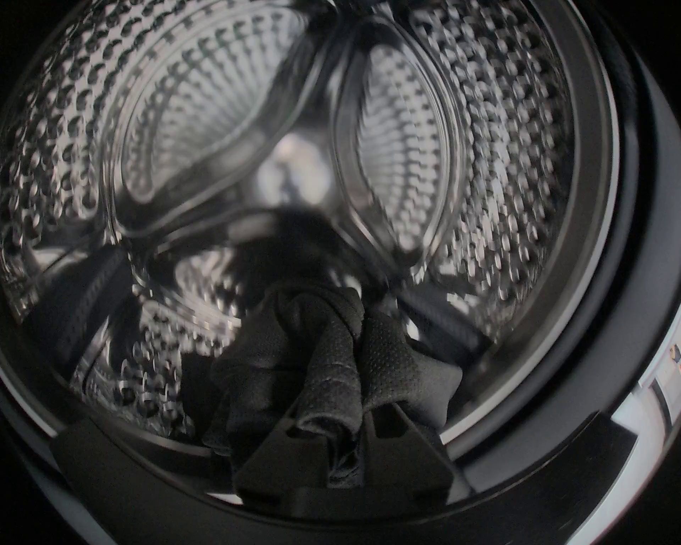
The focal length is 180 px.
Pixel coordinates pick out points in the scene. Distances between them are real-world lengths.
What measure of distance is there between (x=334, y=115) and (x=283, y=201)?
0.346 ft

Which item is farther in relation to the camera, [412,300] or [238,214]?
[412,300]

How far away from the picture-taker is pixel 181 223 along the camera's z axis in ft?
0.556

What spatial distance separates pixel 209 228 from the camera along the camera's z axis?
18.2 cm

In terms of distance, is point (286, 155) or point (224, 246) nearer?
point (286, 155)

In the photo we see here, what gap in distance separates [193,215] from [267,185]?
9.4cm

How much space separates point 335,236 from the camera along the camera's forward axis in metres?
0.232

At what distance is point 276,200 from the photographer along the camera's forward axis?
0.185m

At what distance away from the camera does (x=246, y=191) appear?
0.170m

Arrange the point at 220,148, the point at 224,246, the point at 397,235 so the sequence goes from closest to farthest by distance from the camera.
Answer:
the point at 220,148
the point at 224,246
the point at 397,235

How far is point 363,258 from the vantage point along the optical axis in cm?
26.1

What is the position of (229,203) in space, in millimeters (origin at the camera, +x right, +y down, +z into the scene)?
(-118, -73, 172)

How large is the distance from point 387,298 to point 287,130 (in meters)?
0.282

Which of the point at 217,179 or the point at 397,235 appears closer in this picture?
the point at 217,179

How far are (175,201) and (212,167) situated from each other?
6.2cm

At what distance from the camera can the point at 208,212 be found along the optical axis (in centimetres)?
17.2

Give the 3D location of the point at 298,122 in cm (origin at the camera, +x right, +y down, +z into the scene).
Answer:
(-4.1, -14.6, 14.7)

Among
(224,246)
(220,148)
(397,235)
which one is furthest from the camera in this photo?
(397,235)

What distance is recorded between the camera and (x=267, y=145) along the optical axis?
0.494ft

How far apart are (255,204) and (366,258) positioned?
0.161m

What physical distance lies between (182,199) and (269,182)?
0.342ft

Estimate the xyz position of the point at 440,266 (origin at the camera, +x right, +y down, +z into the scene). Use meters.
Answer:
(0.172, -0.009, 0.294)

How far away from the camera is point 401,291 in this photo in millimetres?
302
